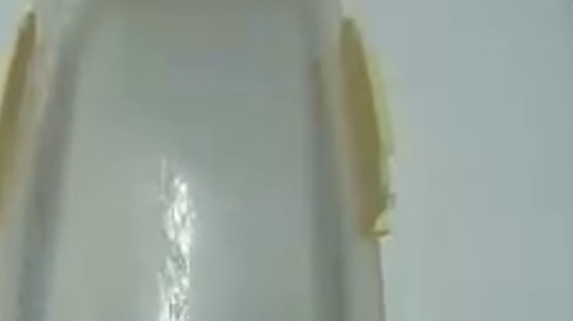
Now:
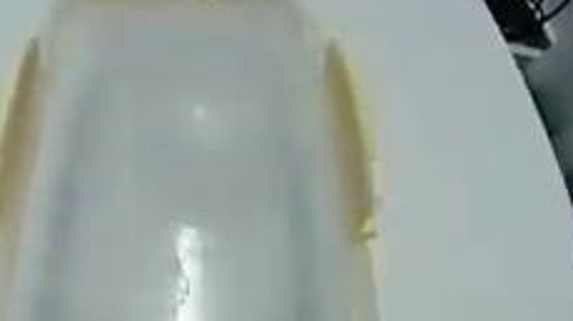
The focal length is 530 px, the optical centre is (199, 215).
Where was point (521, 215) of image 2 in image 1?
out of view
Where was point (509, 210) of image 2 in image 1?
out of view
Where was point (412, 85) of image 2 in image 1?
out of view
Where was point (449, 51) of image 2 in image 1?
out of view
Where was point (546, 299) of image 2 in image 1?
out of view
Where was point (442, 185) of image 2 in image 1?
out of view
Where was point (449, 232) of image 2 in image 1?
out of view
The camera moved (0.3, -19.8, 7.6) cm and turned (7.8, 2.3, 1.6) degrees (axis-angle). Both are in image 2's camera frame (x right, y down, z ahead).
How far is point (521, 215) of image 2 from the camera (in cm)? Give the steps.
In image 1: out of view, so can't triangulate
Depth by eye ≈ 23.1 cm
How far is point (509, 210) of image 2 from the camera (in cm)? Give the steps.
In image 1: out of view, so can't triangulate
Depth by eye ≈ 23.2 cm
